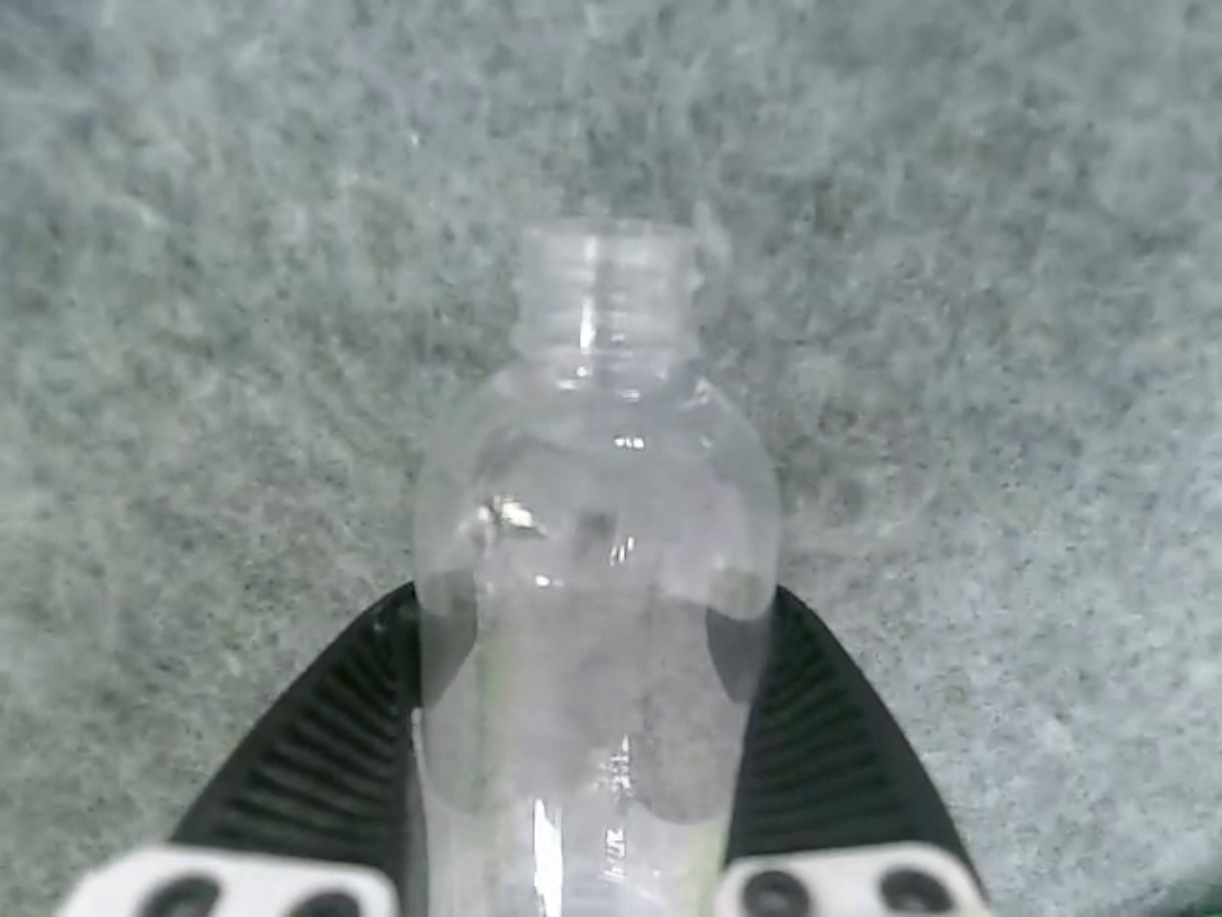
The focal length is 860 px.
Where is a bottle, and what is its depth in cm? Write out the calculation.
Location: (600, 530)
Endpoints: (417, 568), (776, 568)
Apparent span = 776 − 417 = 359 px
Actual span ≈ 5.2 cm
Distance = focal length × actual span ÷ apparent span = 860 × 5.2 ÷ 359 = 12.5 cm
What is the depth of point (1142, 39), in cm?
11.4
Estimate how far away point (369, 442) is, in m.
0.12
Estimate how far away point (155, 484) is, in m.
0.12
